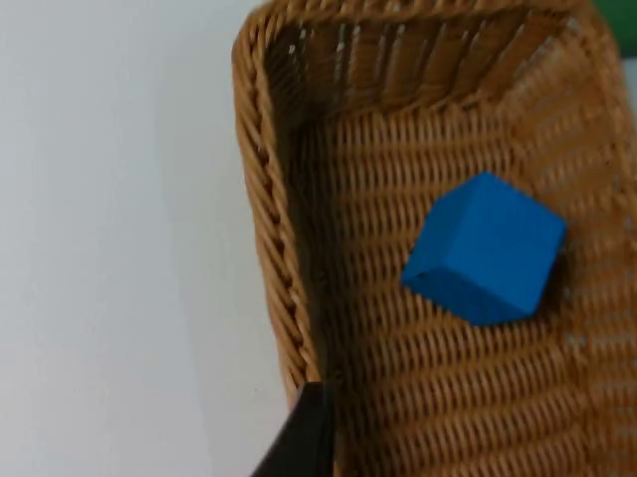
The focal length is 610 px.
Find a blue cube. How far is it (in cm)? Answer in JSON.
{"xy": [484, 249], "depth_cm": 28.1}
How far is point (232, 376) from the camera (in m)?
0.30
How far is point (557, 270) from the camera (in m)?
0.34
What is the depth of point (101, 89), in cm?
31.1
